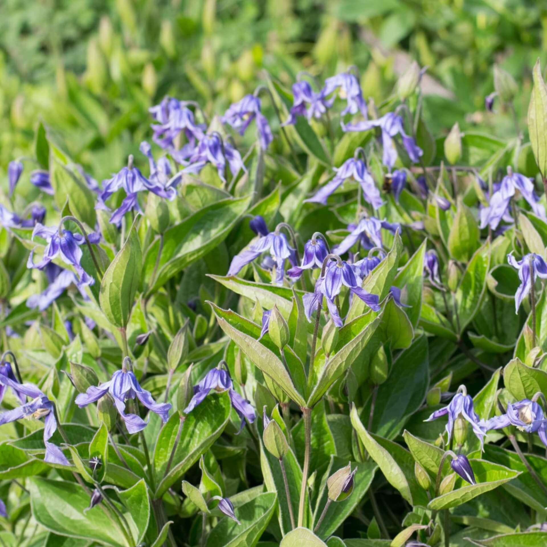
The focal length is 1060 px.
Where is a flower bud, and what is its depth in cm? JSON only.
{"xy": [185, 390], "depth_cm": 57.1}
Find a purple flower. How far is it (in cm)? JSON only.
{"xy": [123, 393], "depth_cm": 53.3}
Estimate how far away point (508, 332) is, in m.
0.645
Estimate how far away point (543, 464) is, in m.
0.562
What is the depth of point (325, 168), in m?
0.756
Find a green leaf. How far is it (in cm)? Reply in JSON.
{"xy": [122, 281], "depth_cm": 56.5}
